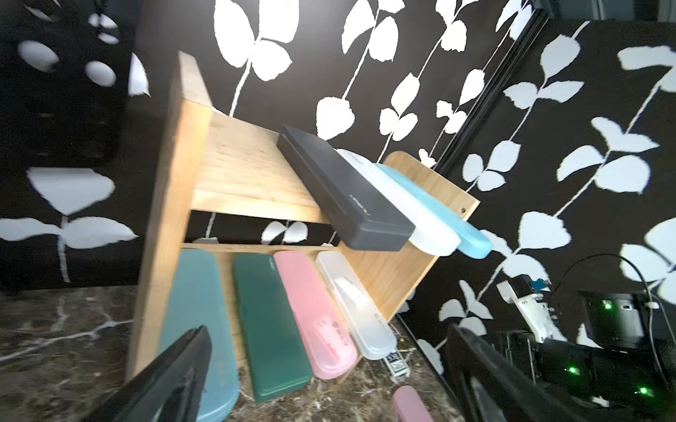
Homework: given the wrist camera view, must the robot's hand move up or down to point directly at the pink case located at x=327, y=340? Down.
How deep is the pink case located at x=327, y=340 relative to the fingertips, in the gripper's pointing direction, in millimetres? 161 mm.
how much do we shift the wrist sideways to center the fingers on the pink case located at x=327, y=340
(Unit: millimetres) Left by 6 mm.
